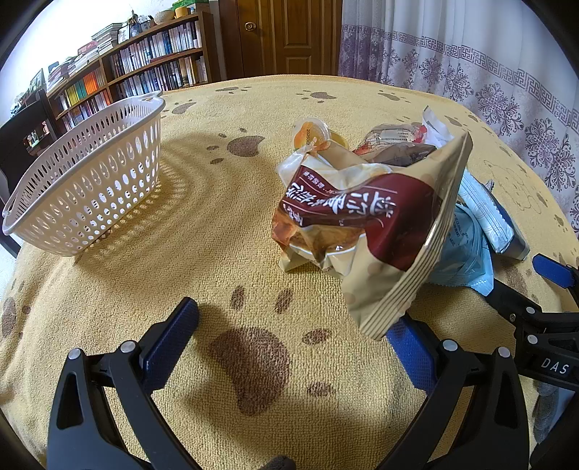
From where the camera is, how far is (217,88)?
0.349 metres

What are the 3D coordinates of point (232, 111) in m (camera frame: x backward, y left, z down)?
(-0.266, 0.076, -0.173)

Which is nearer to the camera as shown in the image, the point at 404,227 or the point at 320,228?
the point at 404,227

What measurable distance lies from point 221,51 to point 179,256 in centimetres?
165.5

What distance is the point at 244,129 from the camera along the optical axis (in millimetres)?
232

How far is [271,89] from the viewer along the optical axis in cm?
32.8

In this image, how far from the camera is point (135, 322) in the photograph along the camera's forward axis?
104 mm

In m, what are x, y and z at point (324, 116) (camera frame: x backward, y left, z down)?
(-0.253, -0.048, -0.153)

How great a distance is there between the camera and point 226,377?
0.091 meters

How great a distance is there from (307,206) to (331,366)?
7.7 cm

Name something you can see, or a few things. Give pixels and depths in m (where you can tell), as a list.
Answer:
- white perforated plastic basket (91, 181)
- crinkled beige-and-maroon snack bag (366, 224): 0.069 m

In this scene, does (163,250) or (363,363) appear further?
(163,250)

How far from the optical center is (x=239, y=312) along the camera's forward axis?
112 mm

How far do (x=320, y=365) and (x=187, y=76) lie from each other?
64.79 inches

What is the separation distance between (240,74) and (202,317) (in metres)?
1.699

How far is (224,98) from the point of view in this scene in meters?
0.303

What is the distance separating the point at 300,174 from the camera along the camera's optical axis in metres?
0.099

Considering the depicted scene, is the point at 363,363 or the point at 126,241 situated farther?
the point at 126,241
